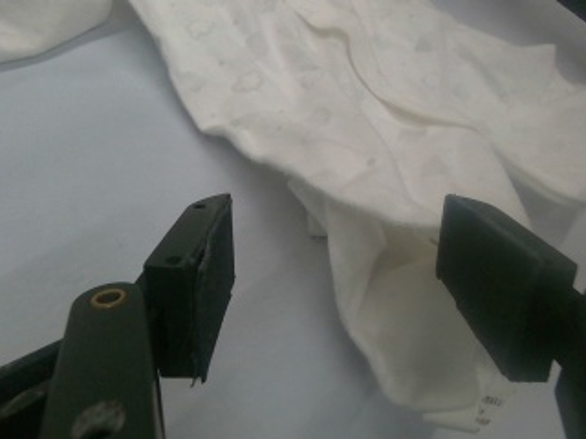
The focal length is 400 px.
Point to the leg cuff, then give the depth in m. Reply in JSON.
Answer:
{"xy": [403, 302], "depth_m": 0.137}

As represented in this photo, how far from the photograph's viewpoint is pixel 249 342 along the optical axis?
0.143 metres

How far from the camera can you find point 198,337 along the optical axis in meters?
0.072

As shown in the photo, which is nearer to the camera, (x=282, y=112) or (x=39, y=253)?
(x=39, y=253)

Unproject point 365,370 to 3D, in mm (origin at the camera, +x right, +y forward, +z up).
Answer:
(28, 152, -58)

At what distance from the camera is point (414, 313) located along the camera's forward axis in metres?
0.131

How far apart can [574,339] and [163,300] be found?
7.1 centimetres

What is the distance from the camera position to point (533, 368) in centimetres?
7.4

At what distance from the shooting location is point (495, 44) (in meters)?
0.279

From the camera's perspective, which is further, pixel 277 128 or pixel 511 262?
pixel 277 128

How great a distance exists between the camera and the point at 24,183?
144 millimetres

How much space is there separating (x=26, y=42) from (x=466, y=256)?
0.191 meters

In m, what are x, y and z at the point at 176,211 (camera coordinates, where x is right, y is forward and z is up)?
(-0.046, 0.158, 0.003)

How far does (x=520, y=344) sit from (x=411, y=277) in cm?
6.7

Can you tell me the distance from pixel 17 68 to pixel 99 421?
0.176 meters

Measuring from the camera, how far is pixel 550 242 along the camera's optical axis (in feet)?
0.730

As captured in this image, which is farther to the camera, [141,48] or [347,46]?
[347,46]

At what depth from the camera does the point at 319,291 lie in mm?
161
